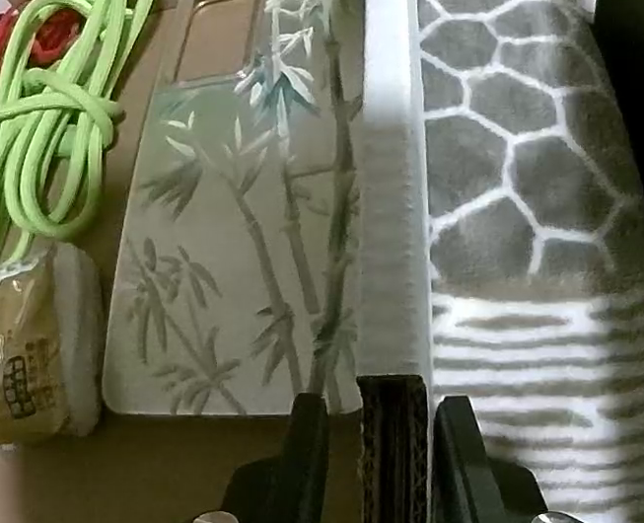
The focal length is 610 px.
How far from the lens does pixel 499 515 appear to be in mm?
78

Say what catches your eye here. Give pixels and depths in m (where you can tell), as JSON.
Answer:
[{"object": "bamboo-print phone case", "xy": [233, 190], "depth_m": 0.165}, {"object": "cardboard box", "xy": [391, 487], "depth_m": 0.084}, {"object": "green cord", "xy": [35, 113]}]

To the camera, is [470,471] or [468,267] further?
[468,267]

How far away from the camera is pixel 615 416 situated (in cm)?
13.0

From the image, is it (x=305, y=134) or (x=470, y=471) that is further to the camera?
(x=305, y=134)

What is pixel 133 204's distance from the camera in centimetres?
17.3

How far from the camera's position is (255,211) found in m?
0.16

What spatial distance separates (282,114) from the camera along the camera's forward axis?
172 millimetres

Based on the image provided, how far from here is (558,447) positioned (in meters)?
0.13

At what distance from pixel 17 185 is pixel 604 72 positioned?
7.46 inches

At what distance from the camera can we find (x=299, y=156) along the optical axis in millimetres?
164

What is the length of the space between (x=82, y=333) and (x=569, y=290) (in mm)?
128

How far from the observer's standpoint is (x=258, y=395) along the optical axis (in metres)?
0.14

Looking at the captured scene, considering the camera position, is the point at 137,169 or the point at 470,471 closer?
the point at 470,471

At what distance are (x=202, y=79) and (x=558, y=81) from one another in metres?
0.11

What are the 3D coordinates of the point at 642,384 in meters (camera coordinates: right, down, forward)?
(0.077, 0.030, 0.131)

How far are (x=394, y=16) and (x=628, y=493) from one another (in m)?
0.12

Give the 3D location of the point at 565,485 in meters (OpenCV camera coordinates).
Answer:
(0.056, 0.053, 0.126)
